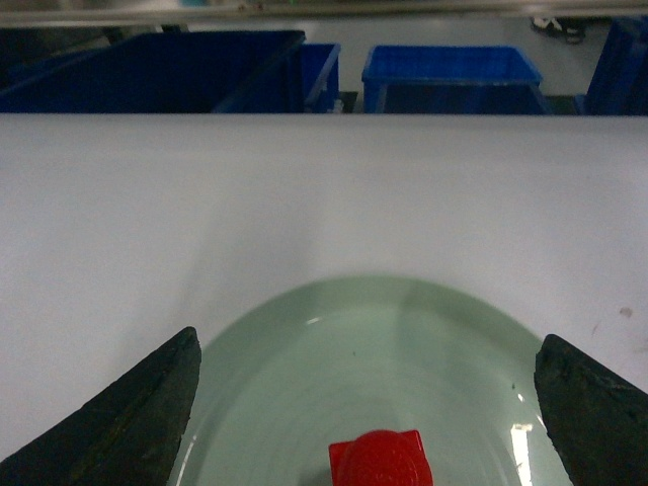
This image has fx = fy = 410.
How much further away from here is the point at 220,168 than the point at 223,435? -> In this image, the point at 220,168 is behind the point at 223,435 by roughly 5.3 inches.
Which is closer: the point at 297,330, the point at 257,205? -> Of the point at 257,205 and the point at 297,330, the one nearer the lens is the point at 297,330.
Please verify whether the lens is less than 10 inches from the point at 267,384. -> Yep
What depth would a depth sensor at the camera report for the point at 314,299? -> From where the picture was taken, the point at 314,299 is about 8.4 inches away.
